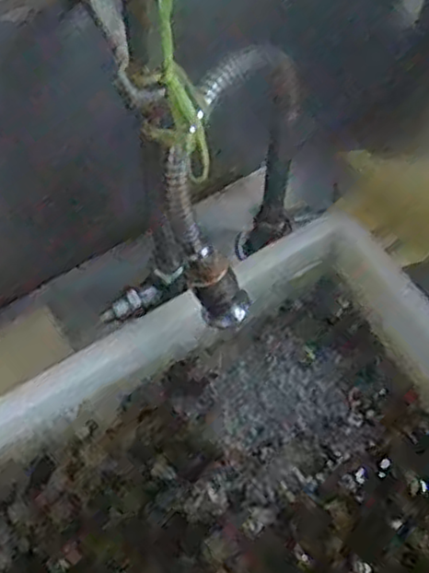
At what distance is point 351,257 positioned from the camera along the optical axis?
531 millimetres

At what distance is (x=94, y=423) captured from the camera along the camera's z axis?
51.1 cm

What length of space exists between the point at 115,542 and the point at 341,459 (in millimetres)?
160

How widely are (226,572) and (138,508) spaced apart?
0.069 meters

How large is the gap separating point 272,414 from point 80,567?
160 millimetres

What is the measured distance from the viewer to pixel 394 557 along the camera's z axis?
498 mm

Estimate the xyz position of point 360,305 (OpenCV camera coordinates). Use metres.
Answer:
(0.109, 0.013, 0.543)

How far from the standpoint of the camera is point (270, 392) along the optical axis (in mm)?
522

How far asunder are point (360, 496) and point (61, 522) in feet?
0.656

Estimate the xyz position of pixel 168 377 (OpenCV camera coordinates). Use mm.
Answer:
(-33, 63, 523)

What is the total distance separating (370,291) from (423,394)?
81 millimetres

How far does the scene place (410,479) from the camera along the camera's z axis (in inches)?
20.27

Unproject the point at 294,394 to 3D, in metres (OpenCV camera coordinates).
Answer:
(0.056, 0.075, 0.522)

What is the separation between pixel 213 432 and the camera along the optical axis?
51.3 cm

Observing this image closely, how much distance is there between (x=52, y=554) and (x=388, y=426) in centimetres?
24.1

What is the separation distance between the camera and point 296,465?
1.673 ft

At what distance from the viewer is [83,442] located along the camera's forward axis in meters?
0.508

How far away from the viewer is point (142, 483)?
505mm
